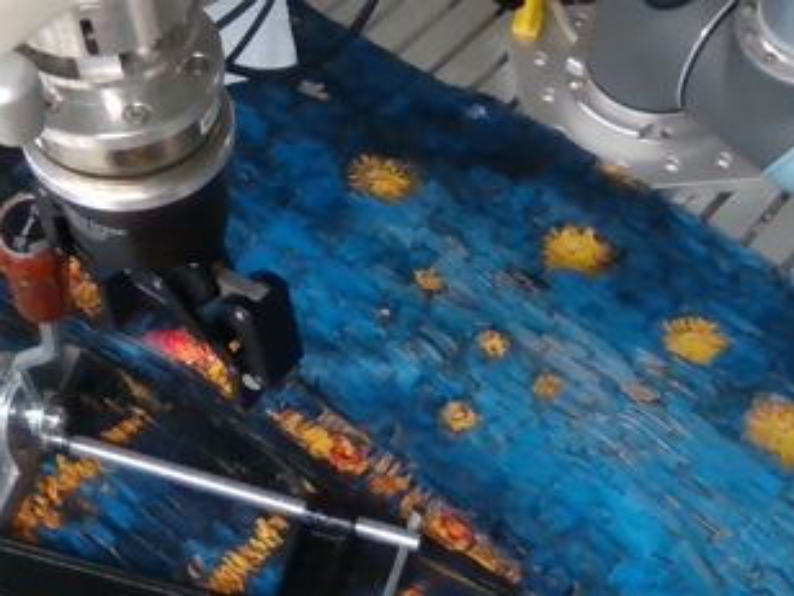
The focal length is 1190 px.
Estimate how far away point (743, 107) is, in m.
0.879
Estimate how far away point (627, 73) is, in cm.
96.3
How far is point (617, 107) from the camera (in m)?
0.996
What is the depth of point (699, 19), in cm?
89.4
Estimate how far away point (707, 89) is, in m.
0.902
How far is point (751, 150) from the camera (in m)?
0.902
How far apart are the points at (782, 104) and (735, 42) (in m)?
0.057
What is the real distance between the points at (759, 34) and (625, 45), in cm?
13.6
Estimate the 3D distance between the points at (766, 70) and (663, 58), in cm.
10.5
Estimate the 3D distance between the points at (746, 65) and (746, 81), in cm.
1.2
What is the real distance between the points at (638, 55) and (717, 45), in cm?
7.2
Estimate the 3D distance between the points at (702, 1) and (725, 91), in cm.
7.0
